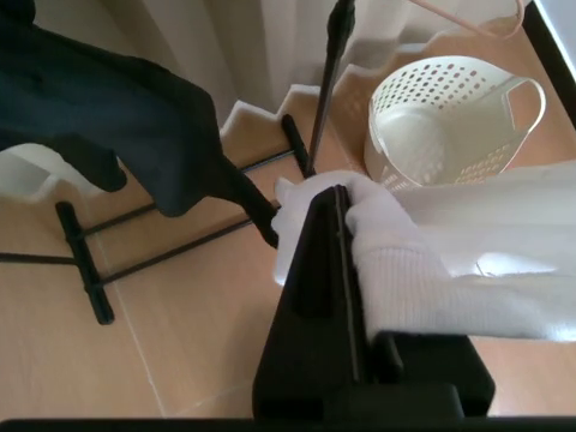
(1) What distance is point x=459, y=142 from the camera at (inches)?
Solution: 48.1 inches.
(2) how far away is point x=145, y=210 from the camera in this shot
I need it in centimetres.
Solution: 124.8 centimetres.
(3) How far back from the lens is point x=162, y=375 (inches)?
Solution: 46.5 inches.
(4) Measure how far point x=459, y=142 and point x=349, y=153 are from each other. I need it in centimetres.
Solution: 35.4 centimetres.
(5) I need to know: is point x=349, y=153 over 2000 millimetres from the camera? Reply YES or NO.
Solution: NO.
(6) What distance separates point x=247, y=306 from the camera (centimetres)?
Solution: 120.7 centimetres.
